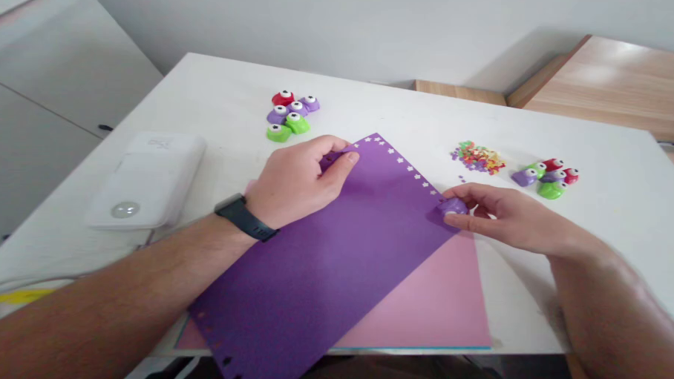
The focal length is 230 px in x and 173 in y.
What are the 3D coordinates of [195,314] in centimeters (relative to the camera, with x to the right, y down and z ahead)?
(-12.8, 15.1, 25.7)

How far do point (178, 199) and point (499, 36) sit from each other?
3.969 ft

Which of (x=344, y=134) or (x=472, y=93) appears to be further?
(x=472, y=93)

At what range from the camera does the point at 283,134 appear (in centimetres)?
32.8

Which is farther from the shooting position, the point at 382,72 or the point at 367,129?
the point at 382,72

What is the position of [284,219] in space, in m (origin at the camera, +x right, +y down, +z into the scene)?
(-0.045, 0.034, 0.222)

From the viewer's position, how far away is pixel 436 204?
0.284 metres

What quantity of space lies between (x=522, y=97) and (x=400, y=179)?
2.942ft

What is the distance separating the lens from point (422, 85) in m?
0.826

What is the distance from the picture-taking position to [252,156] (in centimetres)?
32.8

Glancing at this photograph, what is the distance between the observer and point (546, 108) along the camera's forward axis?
70.2 cm

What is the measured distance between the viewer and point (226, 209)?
0.687 feet

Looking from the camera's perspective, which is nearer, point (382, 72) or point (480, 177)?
point (480, 177)

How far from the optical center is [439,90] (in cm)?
82.8

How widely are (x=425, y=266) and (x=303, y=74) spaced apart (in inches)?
17.92

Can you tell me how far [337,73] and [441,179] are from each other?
796 millimetres

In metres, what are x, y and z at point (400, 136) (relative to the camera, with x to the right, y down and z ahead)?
(0.106, -0.117, 0.365)

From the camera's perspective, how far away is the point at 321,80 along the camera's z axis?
0.414m

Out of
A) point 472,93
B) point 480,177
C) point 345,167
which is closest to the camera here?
point 345,167

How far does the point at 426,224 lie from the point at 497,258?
0.111m

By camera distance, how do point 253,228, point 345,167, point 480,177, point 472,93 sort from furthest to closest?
point 472,93, point 480,177, point 345,167, point 253,228

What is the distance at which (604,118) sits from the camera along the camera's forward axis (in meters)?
0.735

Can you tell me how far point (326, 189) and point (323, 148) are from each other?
0.178 feet
